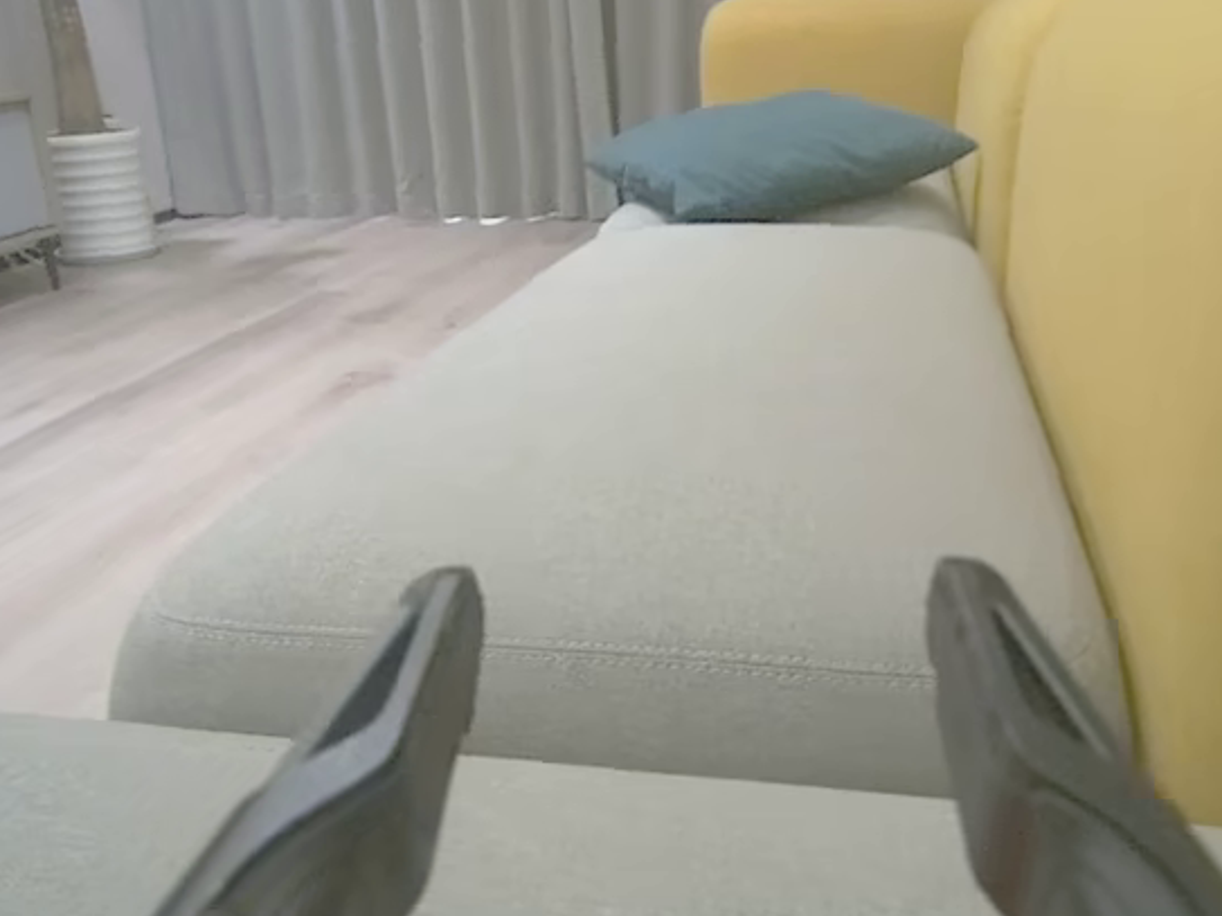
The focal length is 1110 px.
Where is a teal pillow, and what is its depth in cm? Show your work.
Position in the image: (791, 154)
Edges: (614, 184), (949, 128)
Size in pixels = sqrt((949 - 614)^2 + (184 - 128)^2) = 340 px
True size: about 51.1 cm
Depth = focal length * true size / size in pixels = 1110 * 51.1 / 340 = 166.8 cm
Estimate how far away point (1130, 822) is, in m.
0.076
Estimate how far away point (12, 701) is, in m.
1.131
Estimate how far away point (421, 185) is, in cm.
379.8
